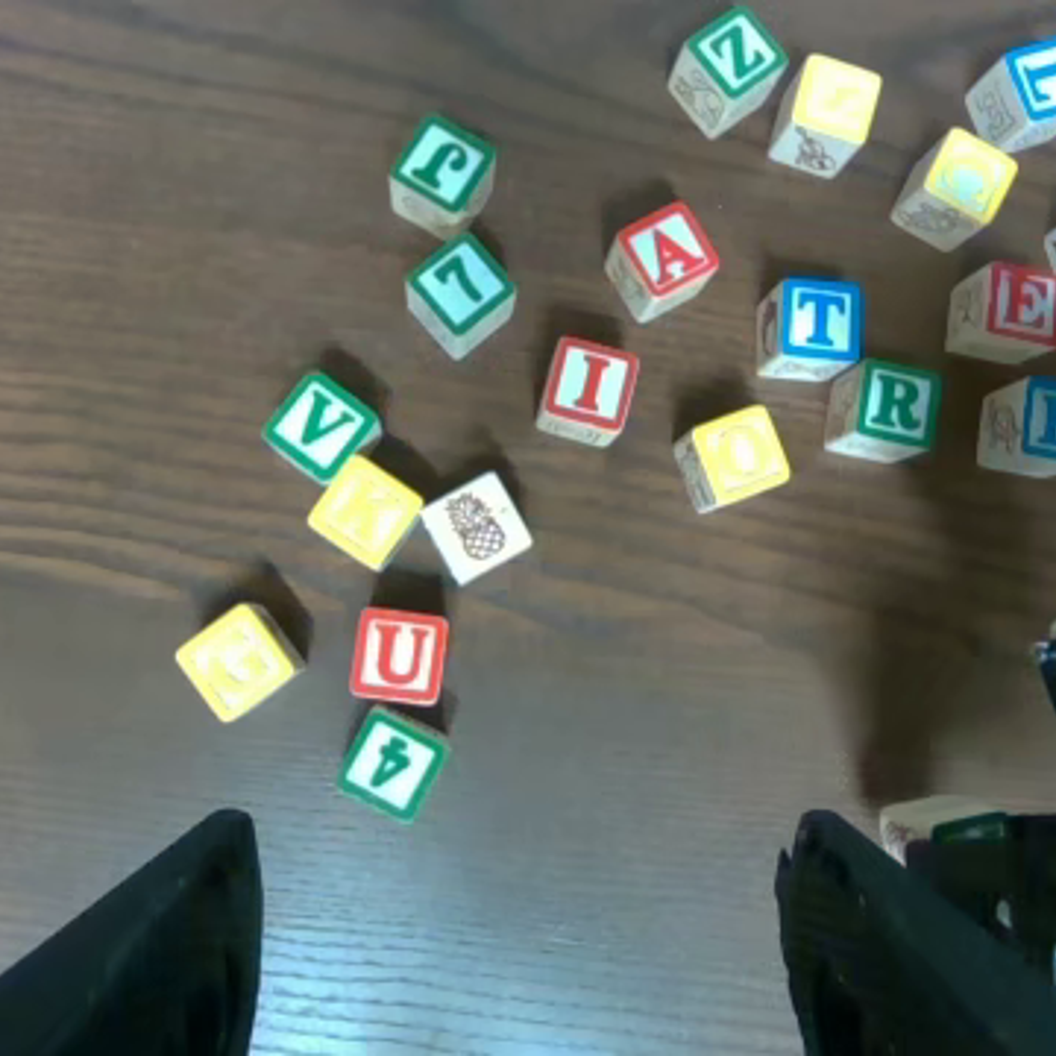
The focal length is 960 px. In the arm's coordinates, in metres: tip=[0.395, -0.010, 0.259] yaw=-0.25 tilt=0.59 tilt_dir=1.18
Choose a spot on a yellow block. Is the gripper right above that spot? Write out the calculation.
Yellow block: at (368, 508)
Going straight down, the gripper lands at: (443, 707)
Gap right in the picture ≈ -0.028 m
Gap up in the picture ≈ 0.069 m
Picture right, in the arm's axes = (cos(yaw), sin(yaw)) = (cos(-0.25), sin(-0.25)) = (0.969, -0.247)
Picture up, in the arm's axes = (-sin(yaw), cos(yaw)) = (0.247, 0.969)
Move = gap right × picture right + gap up × picture up = -0.028 × (0.969, -0.247) + 0.069 × (0.247, 0.969) = (-0.010, 0.074) m
Goal = tip + move = (0.395, -0.010) + (-0.010, 0.074) = (0.385, 0.064) m
Length of the move = √((-0.010)² + 0.074²) = 0.075 m
Lined up (within 0.02 m)? 0.075 ≥ 0.02, so no
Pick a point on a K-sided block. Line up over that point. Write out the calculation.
K-sided block: at (1007, 303)
Going straight down, the gripper lands at: (443, 707)
Gap right in the picture ≈ 0.209 m
Gap up in the picture ≈ 0.153 m
Picture right, in the arm's axes = (cos(yaw), sin(yaw)) = (cos(-0.25), sin(-0.25)) = (0.969, -0.247)
Picture up, in the arm's axes = (-sin(yaw), cos(yaw)) = (0.247, 0.969)
Move = gap right × picture right + gap up × picture up = 0.209 × (0.969, -0.247) + 0.153 × (0.247, 0.969) = (0.240, 0.097) m
Goal = tip + move = (0.395, -0.010) + (0.240, 0.097) = (0.635, 0.087) m
Length of the move = √(0.240² + 0.097²) = 0.259 m
Lined up before moving (within 0.02 m)? 0.259 ≥ 0.02, so no
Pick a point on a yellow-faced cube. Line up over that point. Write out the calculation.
Yellow-faced cube: at (236, 658)
Going straight down, the gripper lands at: (443, 707)
Gap right in the picture ≈ -0.071 m
Gap up in the picture ≈ 0.017 m
Picture right, in the arm's axes = (cos(yaw), sin(yaw)) = (cos(-0.25), sin(-0.25)) = (0.969, -0.247)
Picture up, in the arm's axes = (-sin(yaw), cos(yaw)) = (0.247, 0.969)
Move = gap right × picture right + gap up × picture up = -0.071 × (0.969, -0.247) + 0.017 × (0.247, 0.969) = (-0.065, 0.034) m
Goal = tip + move = (0.395, -0.010) + (-0.065, 0.034) = (0.330, 0.024) m
Length of the move = √((-0.065)² + 0.034²) = 0.073 m
Lined up before moving (within 0.02 m)? 0.073 ≥ 0.02, so no
